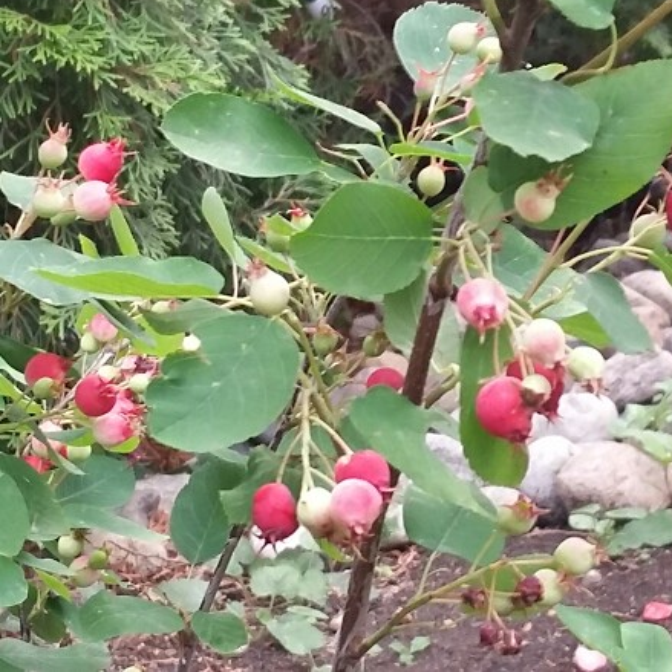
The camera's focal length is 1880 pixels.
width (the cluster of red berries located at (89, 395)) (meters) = 0.03
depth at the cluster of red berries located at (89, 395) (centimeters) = 40
